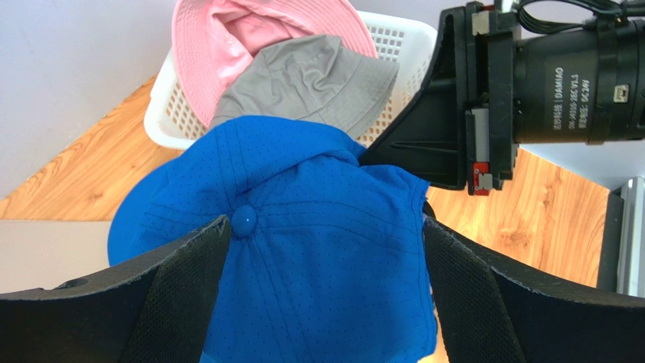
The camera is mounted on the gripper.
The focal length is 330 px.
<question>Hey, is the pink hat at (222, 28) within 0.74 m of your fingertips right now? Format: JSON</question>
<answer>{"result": true}</answer>
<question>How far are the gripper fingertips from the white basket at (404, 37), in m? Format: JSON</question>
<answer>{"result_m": 0.425}</answer>
